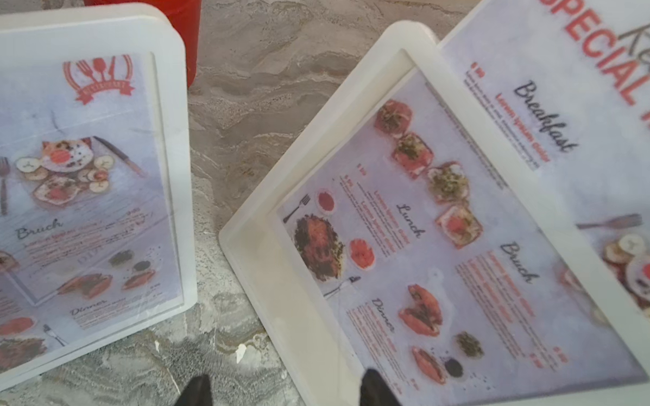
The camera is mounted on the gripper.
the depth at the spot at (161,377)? approximately 25.5 cm
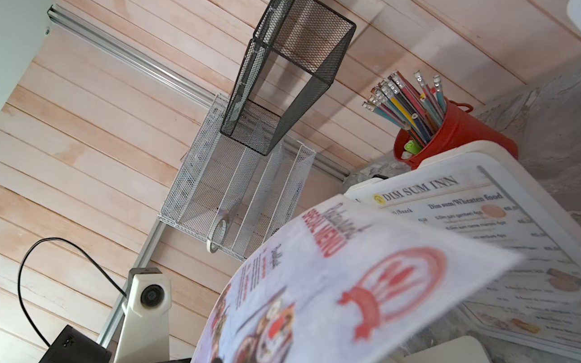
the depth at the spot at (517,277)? approximately 27.7 cm
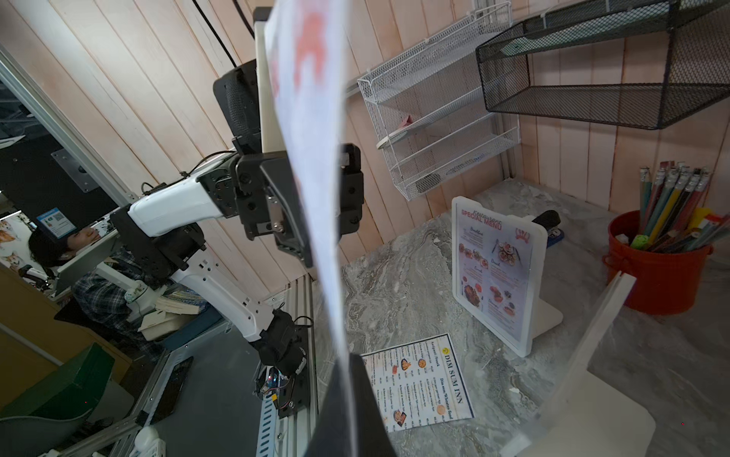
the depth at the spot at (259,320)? approximately 50.3 cm
